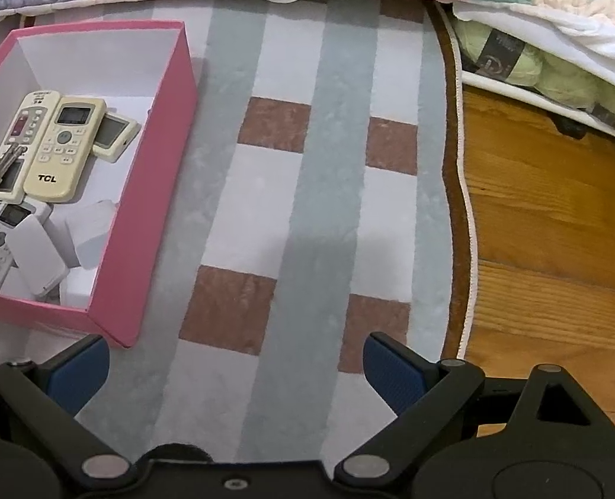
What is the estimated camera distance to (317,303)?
0.392 m

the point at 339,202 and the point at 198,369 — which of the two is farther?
the point at 339,202

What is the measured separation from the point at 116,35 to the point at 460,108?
393 millimetres

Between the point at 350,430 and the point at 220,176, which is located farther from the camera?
the point at 220,176

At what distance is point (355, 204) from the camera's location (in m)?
0.436

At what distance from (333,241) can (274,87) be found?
192 millimetres

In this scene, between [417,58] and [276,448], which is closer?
[276,448]

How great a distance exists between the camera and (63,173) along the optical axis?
0.378 meters

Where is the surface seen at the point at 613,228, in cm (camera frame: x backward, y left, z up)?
(-47.2, -40.0, 2.4)

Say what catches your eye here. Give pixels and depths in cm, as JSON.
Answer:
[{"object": "rug", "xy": [319, 196], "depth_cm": 43.4}]

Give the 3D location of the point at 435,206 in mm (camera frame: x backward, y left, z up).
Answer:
(-448, -134, 43)

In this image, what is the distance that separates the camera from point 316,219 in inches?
16.72

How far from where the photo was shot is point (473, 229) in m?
0.441

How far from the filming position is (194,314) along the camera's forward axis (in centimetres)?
37.2

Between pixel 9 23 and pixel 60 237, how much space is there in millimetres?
315

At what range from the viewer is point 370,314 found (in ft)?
1.293

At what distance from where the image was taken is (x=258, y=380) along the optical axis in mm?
358

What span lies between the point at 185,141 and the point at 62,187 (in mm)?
133
